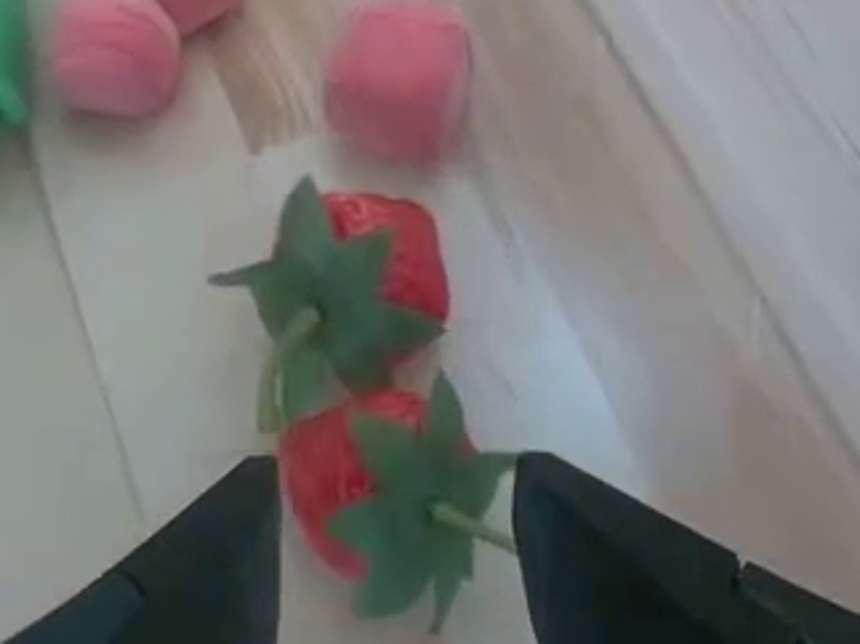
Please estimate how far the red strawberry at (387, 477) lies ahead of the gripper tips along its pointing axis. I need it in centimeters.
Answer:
2.1
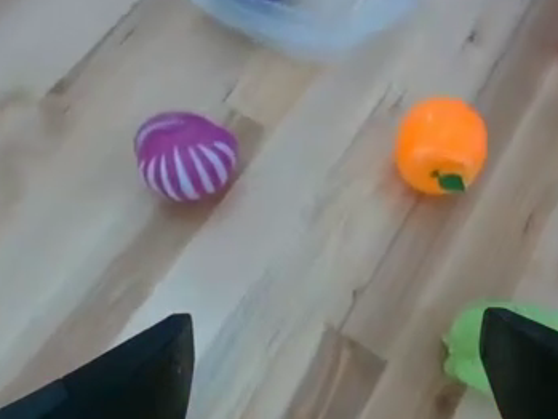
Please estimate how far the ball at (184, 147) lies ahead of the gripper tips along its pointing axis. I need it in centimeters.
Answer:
17.0
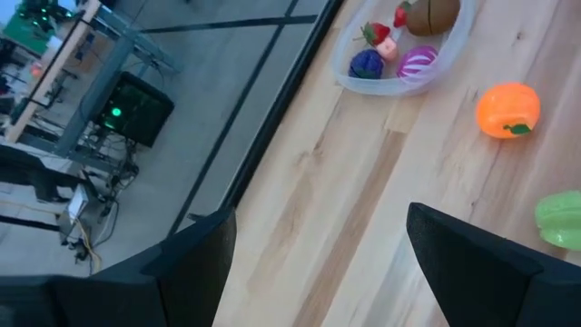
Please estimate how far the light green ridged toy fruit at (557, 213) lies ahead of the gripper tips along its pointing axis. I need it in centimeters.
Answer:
11.7
